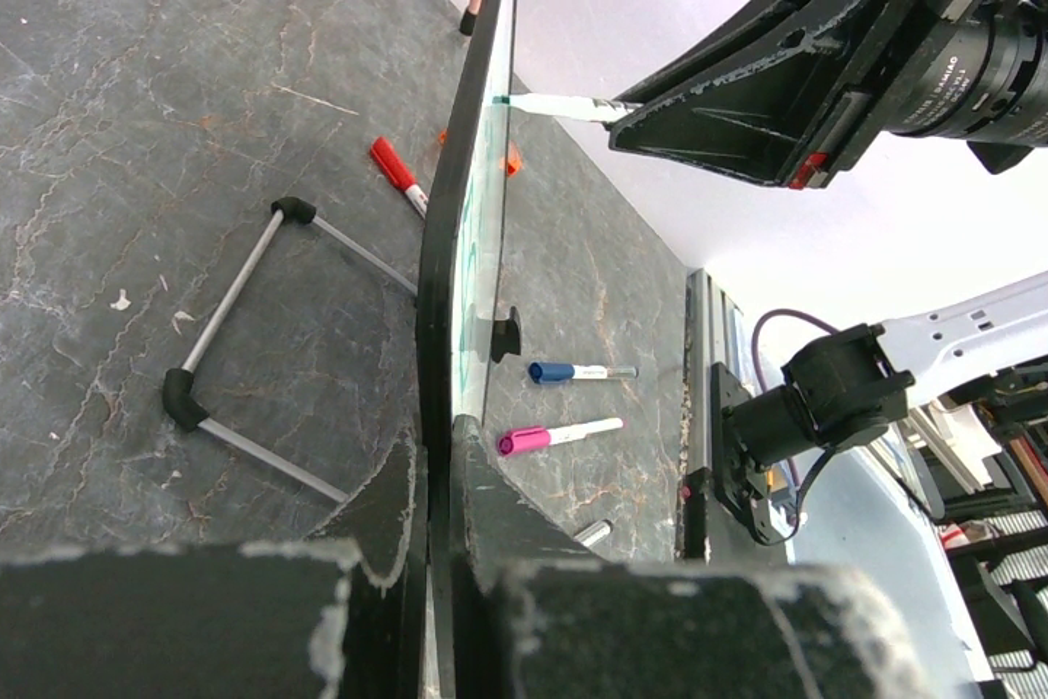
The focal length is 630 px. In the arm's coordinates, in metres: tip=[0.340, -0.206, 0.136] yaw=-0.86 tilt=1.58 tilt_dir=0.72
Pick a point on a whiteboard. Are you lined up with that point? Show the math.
Whiteboard: at (447, 262)
Spot straight below the gripper: (232, 586)
Gap right in the picture ≈ -0.031 m (as if seen from straight overhead; perspective puts the point's pixel right of the landing spot)
Gap up in the picture ≈ -0.001 m
Picture right, in the arm's axes = (cos(yaw), sin(yaw)) = (cos(-0.86), sin(-0.86)) = (0.652, -0.758)
Picture up, in the arm's axes = (-sin(yaw), cos(yaw)) = (0.758, 0.652)
Move = gap right * picture right + gap up * picture up = -0.031 * (0.652, -0.758) + (-0.001) * (0.758, 0.652) = (-0.021, 0.023) m
New position = tip + move = (0.340, -0.206) + (-0.021, 0.023) = (0.319, -0.183) m
Distance to move = sqrt((-0.021)^2 + 0.023^2) = 0.031 m
Lined up (within 0.02 m)? 0.031 >= 0.02, so no
